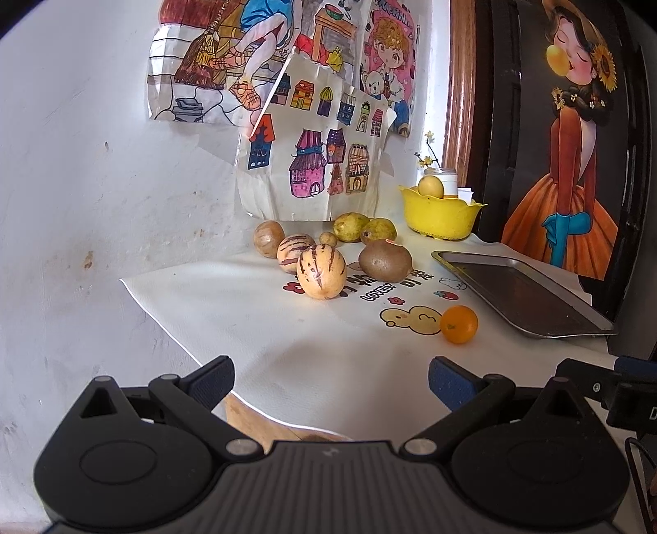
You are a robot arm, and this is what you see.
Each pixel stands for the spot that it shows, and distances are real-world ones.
The spot at pixel (171, 354) and the spot at pixel (240, 245) are 18 cm apart.
The distance between the lens and the spot at pixel (531, 280) is 45 cm.
Looking through the camera, the spot at pixel (240, 245) is about 42 cm away.
Of the spot at pixel (246, 457) and the spot at pixel (171, 354), the one nearer the lens is the spot at pixel (246, 457).
In camera coordinates, the spot at pixel (437, 148) has a depth of 74 cm.
The distance between the lens and the spot at pixel (349, 237) is 52 cm.
Measured point to point, the spot at pixel (547, 362) and the spot at pixel (437, 148) are 69 cm apart.
